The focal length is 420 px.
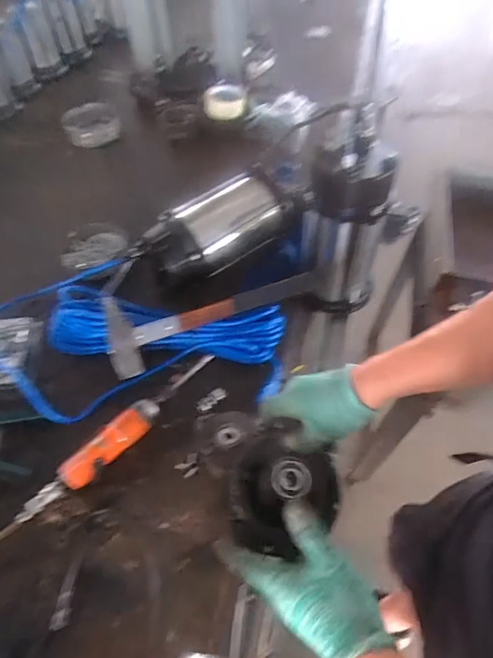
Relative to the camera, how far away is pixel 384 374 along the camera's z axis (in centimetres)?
45.0

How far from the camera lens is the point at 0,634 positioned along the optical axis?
0.468 m

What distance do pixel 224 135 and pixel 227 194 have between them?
45.9 centimetres

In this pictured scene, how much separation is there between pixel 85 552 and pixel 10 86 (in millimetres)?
1232

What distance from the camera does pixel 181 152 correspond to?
1164mm

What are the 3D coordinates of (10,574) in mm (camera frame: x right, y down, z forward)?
(-286, 298, 507)

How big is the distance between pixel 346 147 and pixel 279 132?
62.8 centimetres

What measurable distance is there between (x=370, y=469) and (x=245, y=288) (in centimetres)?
82.7

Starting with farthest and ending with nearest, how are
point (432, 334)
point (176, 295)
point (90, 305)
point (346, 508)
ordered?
point (346, 508)
point (176, 295)
point (90, 305)
point (432, 334)

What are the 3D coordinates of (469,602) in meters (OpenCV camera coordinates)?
(0.201, 0.247, 0.377)

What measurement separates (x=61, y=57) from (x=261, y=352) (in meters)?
1.282

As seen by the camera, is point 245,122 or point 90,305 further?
point 245,122

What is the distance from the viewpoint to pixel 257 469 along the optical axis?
1.645ft

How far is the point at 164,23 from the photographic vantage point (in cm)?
127.4

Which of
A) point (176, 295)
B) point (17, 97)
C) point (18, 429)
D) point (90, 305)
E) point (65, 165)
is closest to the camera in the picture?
point (18, 429)

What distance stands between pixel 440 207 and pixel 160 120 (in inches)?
30.06

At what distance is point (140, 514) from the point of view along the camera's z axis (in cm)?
53.8

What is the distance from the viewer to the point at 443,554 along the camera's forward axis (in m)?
0.488

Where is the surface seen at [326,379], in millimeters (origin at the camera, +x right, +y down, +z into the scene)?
(92, 58, 480)

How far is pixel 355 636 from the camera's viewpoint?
13.22 inches

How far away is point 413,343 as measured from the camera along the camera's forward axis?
456 mm

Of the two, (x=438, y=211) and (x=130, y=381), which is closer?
(x=130, y=381)

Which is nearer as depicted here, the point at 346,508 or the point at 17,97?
the point at 17,97
